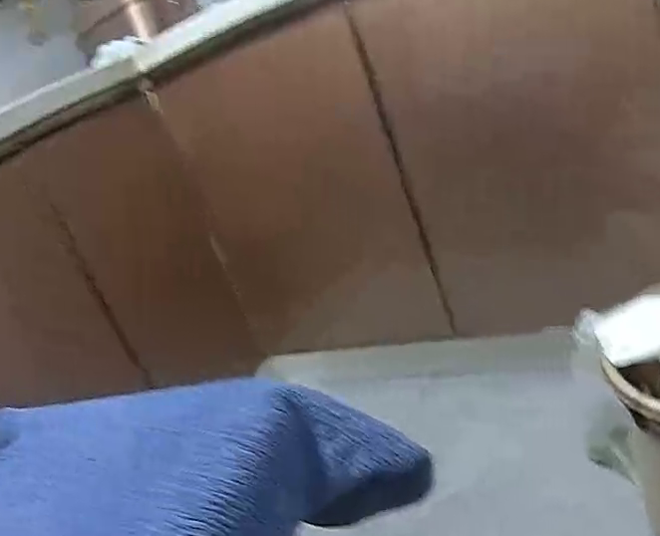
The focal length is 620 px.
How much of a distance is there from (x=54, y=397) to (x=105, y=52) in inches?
27.09

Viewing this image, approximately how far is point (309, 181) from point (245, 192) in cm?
14.2

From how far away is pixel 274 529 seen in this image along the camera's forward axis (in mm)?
357

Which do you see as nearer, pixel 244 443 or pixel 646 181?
pixel 244 443

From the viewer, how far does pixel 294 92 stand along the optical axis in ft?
3.35

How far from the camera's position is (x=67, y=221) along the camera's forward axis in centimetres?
98.0

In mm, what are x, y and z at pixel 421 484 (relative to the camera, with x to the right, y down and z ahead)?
(68, 167, 451)

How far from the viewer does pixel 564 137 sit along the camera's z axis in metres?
0.86

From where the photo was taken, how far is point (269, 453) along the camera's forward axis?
14.88 inches

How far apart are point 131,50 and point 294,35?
1.330ft

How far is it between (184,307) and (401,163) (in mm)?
493

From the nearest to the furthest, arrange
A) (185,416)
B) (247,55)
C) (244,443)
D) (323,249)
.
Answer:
(244,443), (185,416), (247,55), (323,249)

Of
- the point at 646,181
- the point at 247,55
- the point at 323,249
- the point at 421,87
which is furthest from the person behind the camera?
the point at 323,249

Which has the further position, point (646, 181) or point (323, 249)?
point (323, 249)

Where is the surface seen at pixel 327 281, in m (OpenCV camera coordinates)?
(-0.005, 0.025, 1.184)

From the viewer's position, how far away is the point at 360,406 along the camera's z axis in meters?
1.22

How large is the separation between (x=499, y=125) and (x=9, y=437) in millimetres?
774

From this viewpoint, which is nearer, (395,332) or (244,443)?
(244,443)

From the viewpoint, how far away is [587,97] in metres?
0.81

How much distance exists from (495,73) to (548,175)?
180 mm

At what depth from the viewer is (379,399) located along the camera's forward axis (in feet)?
4.00

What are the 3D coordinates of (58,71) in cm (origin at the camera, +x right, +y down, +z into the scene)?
(-79.5, -59.4, 159.4)

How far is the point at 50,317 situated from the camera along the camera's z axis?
0.93 m
